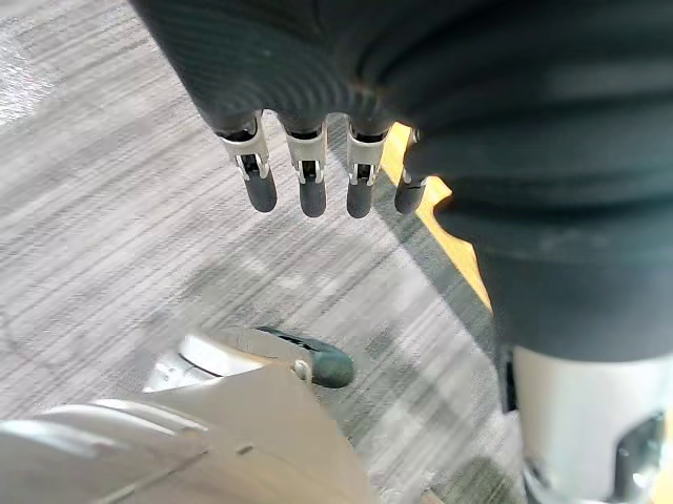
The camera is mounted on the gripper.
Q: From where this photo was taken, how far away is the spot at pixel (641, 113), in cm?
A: 3 centimeters
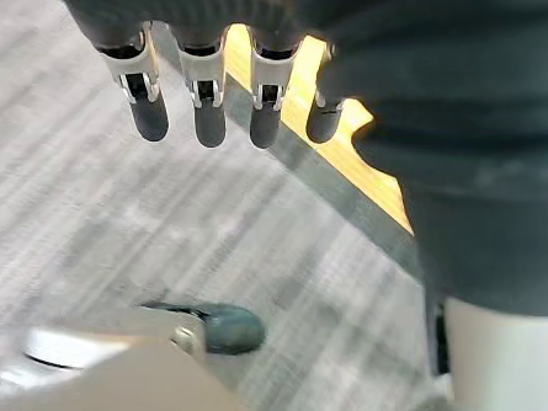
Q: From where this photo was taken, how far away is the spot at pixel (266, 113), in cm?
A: 17 centimeters
